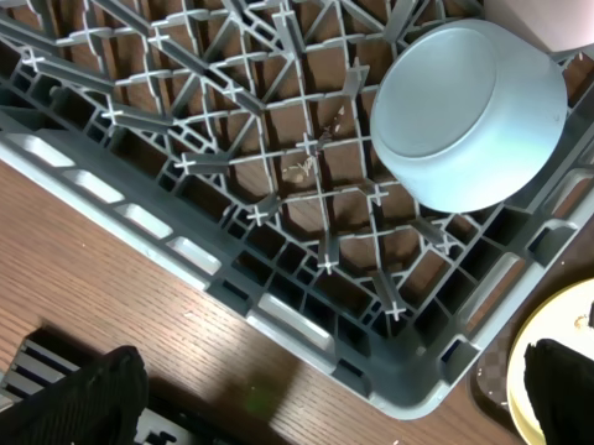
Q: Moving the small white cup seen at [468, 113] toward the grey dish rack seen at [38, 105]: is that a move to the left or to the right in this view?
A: left
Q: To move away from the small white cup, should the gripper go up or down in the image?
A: down
